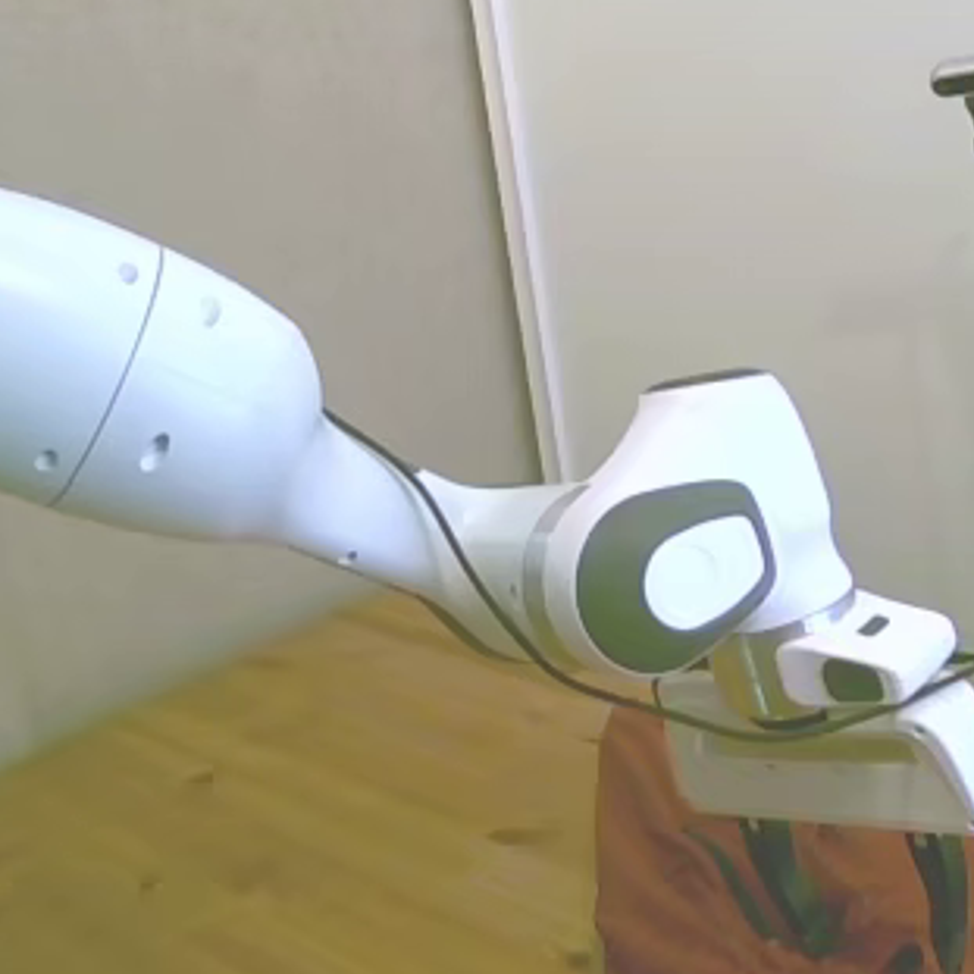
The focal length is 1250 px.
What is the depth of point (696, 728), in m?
0.72
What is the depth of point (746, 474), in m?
0.62
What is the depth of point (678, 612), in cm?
57.0
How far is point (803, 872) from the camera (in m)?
0.72
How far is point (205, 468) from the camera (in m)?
0.46
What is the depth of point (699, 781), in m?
0.73
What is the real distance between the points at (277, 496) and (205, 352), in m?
0.07
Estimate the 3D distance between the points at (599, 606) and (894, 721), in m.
0.17
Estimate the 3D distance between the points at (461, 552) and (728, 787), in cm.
21.2
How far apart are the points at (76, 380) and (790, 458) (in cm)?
34.0
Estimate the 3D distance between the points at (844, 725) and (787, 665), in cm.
4.8
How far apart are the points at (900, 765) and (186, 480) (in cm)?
37.9
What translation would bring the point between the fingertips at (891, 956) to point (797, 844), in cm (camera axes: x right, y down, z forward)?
-5.0, -5.7, 1.9
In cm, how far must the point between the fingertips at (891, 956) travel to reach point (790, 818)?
9.1
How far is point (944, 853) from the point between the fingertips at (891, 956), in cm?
9.7
